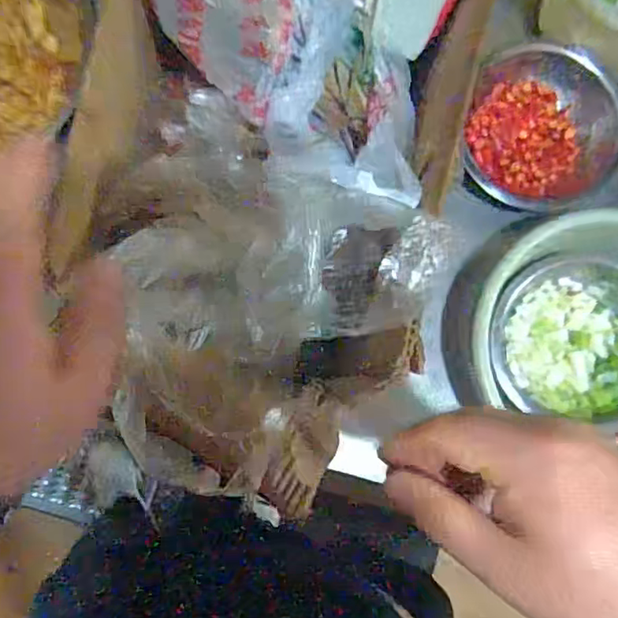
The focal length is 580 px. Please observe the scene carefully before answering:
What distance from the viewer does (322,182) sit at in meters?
0.362

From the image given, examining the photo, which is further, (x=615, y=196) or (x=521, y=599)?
(x=615, y=196)

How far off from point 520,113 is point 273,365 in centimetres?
43.0

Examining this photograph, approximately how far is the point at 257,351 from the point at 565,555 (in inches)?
7.88

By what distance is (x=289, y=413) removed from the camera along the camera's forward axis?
0.366 metres

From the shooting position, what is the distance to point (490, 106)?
0.640m

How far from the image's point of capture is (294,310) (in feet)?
1.207

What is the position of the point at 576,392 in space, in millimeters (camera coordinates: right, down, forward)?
(247, 83, 586)

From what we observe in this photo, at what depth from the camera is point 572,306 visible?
60.7 centimetres

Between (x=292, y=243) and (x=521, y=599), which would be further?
(x=292, y=243)

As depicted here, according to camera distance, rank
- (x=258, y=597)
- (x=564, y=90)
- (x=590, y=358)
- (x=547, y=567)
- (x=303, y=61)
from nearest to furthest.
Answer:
(x=547, y=567), (x=258, y=597), (x=303, y=61), (x=590, y=358), (x=564, y=90)

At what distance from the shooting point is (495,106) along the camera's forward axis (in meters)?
0.642

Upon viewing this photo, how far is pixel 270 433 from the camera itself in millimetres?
359

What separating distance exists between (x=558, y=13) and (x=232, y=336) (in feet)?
1.716

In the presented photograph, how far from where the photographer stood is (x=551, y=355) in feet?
1.932

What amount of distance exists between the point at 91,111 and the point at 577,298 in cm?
47.6

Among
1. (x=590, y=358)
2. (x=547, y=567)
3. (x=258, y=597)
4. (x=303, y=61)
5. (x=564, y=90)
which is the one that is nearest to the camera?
(x=547, y=567)

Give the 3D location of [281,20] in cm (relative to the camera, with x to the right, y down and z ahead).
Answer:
(-2.1, -18.4, 39.8)

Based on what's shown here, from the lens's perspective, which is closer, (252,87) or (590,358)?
(252,87)

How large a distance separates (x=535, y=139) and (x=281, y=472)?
1.521 ft

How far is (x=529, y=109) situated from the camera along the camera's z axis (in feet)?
2.135

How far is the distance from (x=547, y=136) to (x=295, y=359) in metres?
0.423

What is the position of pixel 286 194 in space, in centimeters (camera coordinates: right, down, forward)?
(-1.6, -6.8, 36.3)
